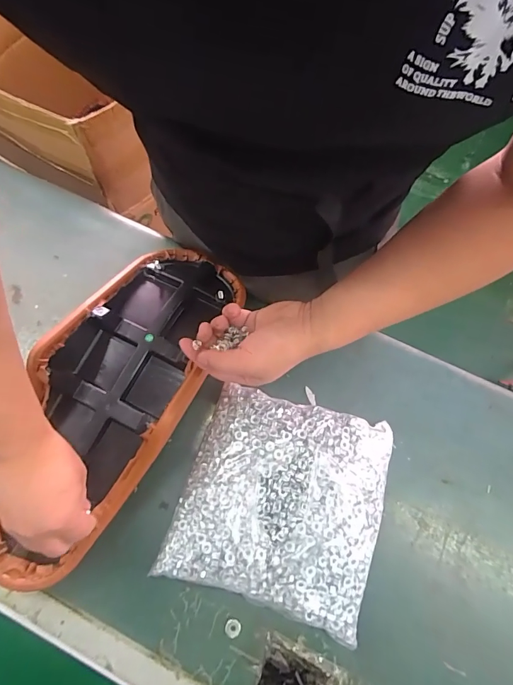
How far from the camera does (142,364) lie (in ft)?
1.685

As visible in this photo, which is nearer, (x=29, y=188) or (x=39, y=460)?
(x=39, y=460)

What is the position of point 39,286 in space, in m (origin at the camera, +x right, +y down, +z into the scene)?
(-0.332, -0.085, 0.610)

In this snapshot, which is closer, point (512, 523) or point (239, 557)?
point (239, 557)

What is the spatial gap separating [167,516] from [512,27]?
1.825 ft

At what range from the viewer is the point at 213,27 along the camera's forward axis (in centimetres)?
28.6

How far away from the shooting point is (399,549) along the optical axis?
507 mm

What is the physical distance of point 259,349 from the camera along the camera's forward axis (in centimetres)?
39.0

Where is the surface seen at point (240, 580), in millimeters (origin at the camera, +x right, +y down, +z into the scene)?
(-18, 272, 456)

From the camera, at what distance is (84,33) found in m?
0.264

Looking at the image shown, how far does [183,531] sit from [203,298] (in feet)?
1.000

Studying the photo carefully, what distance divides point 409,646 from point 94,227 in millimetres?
742

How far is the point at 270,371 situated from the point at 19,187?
53.3 centimetres

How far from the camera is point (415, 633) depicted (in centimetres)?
48.1

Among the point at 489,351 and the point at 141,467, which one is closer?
the point at 141,467

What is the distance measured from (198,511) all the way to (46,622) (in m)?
0.217

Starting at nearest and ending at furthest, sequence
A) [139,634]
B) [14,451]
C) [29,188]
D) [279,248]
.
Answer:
[14,451] → [279,248] → [139,634] → [29,188]

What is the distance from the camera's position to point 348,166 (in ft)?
0.960

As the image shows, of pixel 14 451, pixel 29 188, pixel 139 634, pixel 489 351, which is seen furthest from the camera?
pixel 489 351

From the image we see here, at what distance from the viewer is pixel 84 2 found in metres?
0.256

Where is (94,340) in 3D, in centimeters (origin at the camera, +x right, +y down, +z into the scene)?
(-21.6, -0.2, 53.1)

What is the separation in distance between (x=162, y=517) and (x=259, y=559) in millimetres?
148

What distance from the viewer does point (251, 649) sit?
0.466 m
